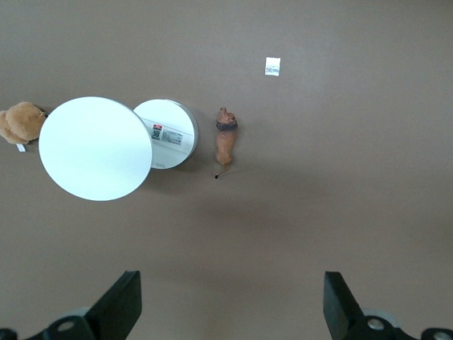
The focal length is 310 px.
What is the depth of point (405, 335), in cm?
10.7
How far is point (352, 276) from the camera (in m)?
0.60
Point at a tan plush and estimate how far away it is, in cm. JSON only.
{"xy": [19, 124], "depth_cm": 50.7}
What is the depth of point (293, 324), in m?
0.62
